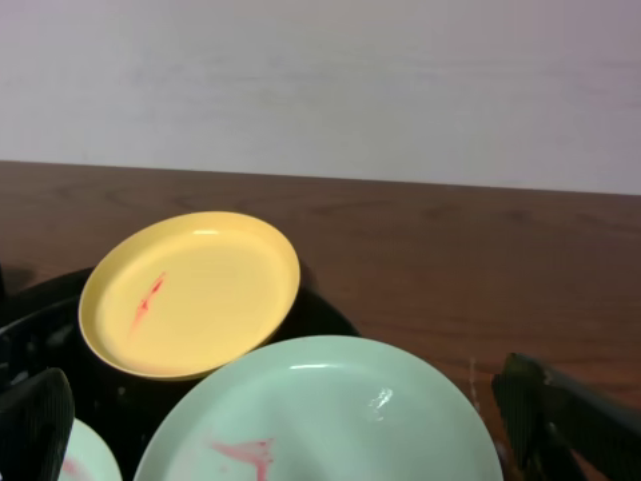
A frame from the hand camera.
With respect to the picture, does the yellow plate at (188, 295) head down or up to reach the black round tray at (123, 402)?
down
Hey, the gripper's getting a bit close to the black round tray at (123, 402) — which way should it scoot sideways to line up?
left
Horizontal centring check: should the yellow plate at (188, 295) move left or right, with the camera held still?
right
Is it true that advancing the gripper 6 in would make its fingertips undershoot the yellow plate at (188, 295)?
yes
